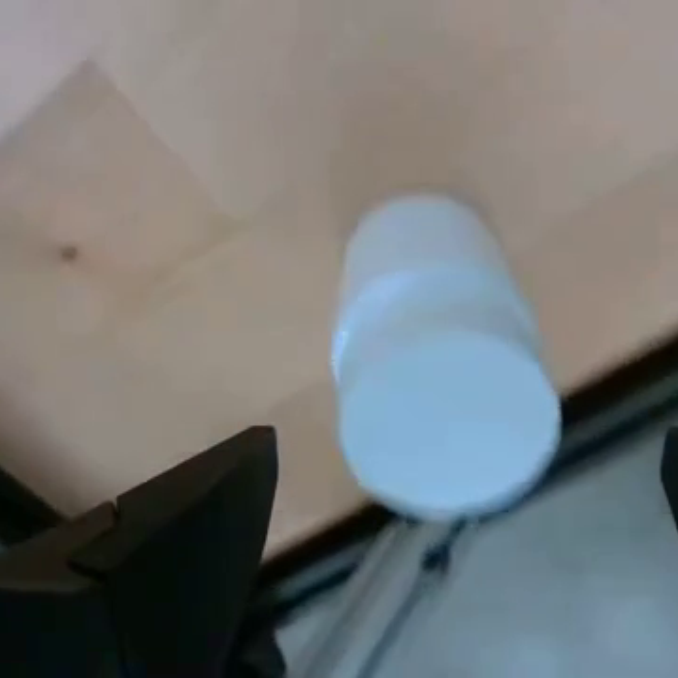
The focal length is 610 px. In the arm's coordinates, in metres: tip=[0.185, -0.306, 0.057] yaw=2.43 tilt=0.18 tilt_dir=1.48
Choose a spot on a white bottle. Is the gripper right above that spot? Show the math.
White bottle: pixel (445, 368)
Where the gripper would land: (450, 451)
Gap right in the image ≈ -0.002 m
Gap up in the image ≈ 0.021 m
Image right, in the arm's axes = (cos(yaw), sin(yaw)) = (cos(2.43), sin(2.43)) = (-0.757, 0.653)
Image up, in the arm's axes = (-sin(yaw), cos(yaw)) = (-0.653, -0.757)
Move = gap right · image right + gap up · image up = -0.002 · (-0.757, 0.653) + 0.021 · (-0.653, -0.757) = (-0.012, -0.017) m
Target = tip + move = (0.185, -0.306) + (-0.012, -0.017) = (0.173, -0.323) m
Length of the move = √((-0.012)² + (-0.017)²) = 0.021 m
Lined up (within 0.02 m)? 0.021 ≥ 0.02, so no
